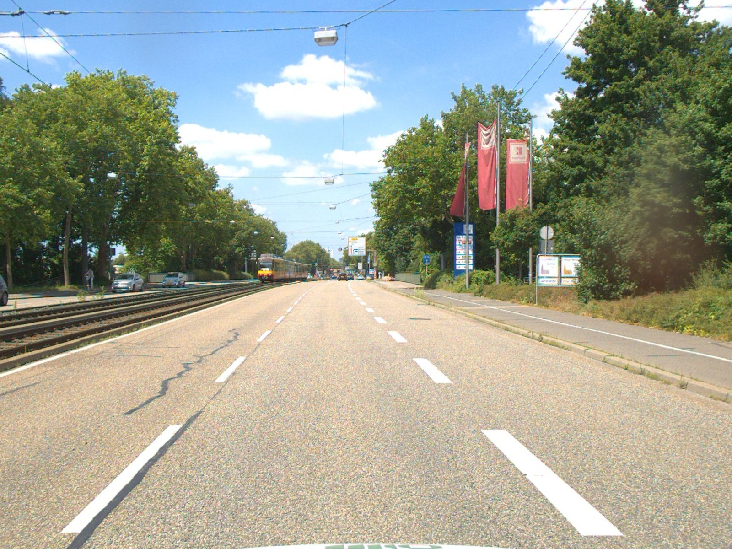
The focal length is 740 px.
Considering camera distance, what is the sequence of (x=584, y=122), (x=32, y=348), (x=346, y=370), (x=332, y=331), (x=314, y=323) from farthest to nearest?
1. (x=584, y=122)
2. (x=314, y=323)
3. (x=332, y=331)
4. (x=32, y=348)
5. (x=346, y=370)

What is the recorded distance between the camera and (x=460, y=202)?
158ft

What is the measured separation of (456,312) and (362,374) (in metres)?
16.7

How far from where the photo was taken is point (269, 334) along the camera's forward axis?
17.6 metres

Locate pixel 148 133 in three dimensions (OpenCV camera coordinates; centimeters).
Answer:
(-1930, -1193, 6499)

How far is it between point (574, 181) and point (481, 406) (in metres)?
30.0

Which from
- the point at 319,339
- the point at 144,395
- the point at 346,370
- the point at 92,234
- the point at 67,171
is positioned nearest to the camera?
the point at 144,395

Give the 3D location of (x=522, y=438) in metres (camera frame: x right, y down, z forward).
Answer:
(1.44, 1.43, 6.82)

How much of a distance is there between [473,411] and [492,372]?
3291mm

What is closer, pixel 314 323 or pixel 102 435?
pixel 102 435

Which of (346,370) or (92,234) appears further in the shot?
(92,234)

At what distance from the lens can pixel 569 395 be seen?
9274 millimetres

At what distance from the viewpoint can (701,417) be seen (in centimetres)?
804

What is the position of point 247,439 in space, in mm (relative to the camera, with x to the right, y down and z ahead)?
(-1066, 1415, 6631)

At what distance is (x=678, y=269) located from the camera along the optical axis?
33.2 metres

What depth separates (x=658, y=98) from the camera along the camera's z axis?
3223 cm

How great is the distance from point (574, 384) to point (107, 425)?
20.0 feet

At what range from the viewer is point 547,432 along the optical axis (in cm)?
709

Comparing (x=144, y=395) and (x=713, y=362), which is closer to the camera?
(x=144, y=395)

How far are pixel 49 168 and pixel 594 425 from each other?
49.1 m

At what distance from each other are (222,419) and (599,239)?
17.8m

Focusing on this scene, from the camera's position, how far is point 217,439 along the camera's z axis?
6667mm

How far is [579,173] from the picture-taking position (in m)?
36.3
